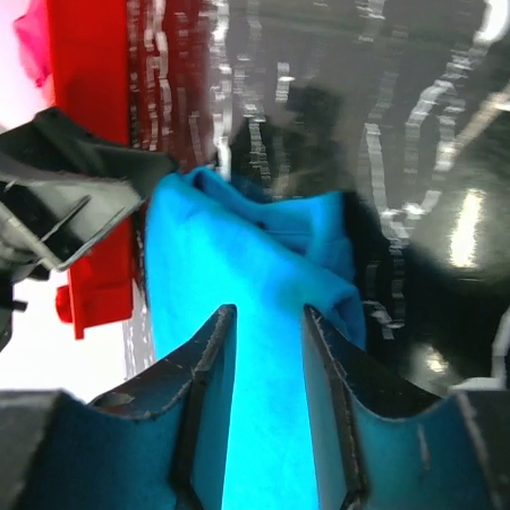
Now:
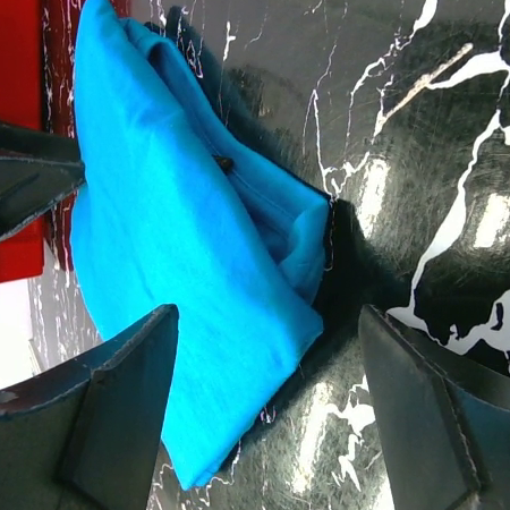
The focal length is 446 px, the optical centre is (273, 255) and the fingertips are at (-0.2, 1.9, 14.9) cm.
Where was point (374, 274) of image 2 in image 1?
[452, 334]
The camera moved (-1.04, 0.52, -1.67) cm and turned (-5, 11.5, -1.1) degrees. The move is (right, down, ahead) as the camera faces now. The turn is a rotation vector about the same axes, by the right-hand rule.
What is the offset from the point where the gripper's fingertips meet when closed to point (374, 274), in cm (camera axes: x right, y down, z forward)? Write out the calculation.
Same point in image 1: (452, 334)
Lens distortion: small
Corrected for the turn = (452, 334) rotated by (5, -11.5, 1.1) degrees = (352, 293)
Disparity in x = 352 − 374 = -22 px
Pixels from centre = 352 − 273 = 79 px
Depth = (focal length × move right − pixels from centre × move ahead) / disparity = (446 × (-1.04) − 79 × (-1.67)) / (-22) = (-463.84 − (-131.93)) / (-22) = -331.91 / (-22) = 15.1 cm
Right of the camera = (x − centre x) × depth / focal length = (374 − 273) × 15.1 / 446 = 3.4 cm
Down from the camera = (y − centre y) × depth / focal length = (274 − 255) × 15.1 / 446 = 0.6 cm
Offset = (right, down, depth) − fingertips = (3.4, 0.6, 15.1) − (-0.2, 1.9, 14.9) = (3.6, -1.3, 0.2) cm
Between the fingers? maybe
